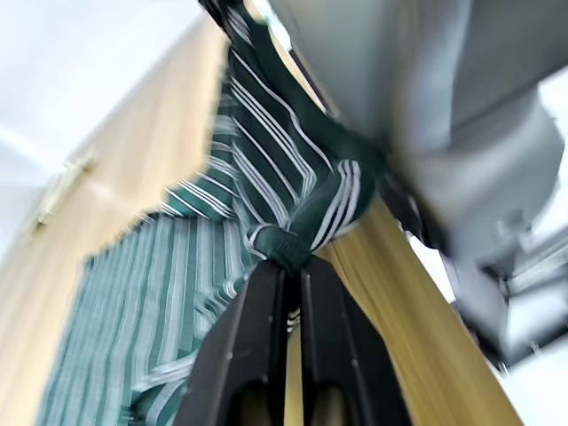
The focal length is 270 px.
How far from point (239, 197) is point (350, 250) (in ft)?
0.34

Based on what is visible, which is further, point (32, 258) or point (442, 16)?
point (32, 258)

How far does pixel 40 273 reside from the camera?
472 millimetres

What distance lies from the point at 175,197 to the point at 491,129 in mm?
271

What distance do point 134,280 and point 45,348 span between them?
188mm

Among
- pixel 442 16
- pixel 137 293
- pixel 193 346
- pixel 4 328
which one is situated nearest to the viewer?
pixel 442 16

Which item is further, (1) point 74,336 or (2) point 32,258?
(2) point 32,258

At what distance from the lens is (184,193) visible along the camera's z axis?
10.92 inches

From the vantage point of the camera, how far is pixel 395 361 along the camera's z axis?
125 mm

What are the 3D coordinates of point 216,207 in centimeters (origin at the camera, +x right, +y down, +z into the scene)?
(-6.2, -2.2, 23.3)

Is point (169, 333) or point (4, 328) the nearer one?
point (169, 333)

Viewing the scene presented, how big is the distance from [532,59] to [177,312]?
9.73 inches

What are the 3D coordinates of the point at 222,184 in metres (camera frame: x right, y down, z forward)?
(-0.060, -0.045, 0.246)

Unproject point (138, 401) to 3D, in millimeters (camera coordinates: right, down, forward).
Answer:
(-104, 118, 187)

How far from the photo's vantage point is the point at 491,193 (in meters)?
0.16

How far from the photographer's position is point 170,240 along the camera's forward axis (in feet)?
0.83

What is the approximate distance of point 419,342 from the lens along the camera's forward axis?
0.413ft

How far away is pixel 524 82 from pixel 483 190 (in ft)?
0.19

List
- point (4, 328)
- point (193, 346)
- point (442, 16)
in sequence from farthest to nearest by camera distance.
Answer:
point (4, 328), point (193, 346), point (442, 16)

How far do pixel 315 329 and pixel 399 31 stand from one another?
0.11 metres

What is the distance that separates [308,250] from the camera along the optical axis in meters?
0.09

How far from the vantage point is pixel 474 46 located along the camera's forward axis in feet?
0.34

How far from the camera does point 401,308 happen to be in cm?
13.6
